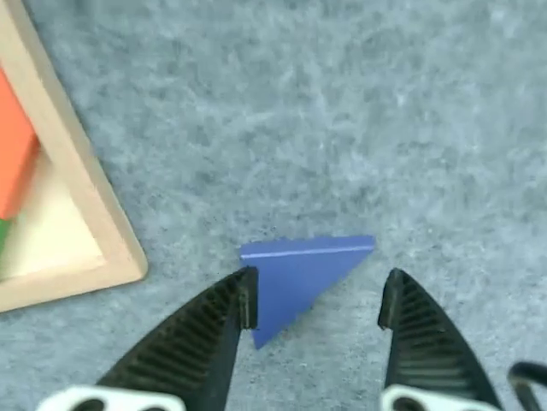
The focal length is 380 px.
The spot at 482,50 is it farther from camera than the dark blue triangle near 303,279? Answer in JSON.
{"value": false}

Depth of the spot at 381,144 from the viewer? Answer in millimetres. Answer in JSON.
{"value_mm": 127}

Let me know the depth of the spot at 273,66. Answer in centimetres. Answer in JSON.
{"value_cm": 11.8}

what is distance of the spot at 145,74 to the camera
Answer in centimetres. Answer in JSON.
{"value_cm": 11.9}

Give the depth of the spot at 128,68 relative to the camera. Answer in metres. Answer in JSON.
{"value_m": 0.118}

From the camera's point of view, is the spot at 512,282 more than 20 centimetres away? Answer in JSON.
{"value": false}

